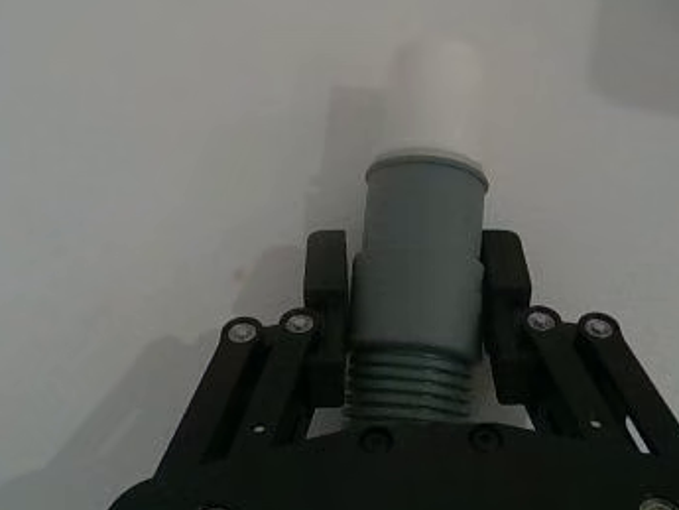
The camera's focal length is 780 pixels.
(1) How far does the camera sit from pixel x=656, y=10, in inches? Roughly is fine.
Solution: 7in
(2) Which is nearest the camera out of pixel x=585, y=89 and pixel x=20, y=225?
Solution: pixel x=20, y=225
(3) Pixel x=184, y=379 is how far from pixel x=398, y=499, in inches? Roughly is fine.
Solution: 2in
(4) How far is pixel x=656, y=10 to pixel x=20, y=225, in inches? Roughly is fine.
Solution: 6in
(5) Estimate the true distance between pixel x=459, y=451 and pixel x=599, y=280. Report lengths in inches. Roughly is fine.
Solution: 3in
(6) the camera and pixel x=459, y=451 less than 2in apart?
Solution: nope
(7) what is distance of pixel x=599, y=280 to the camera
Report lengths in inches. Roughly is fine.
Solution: 6in
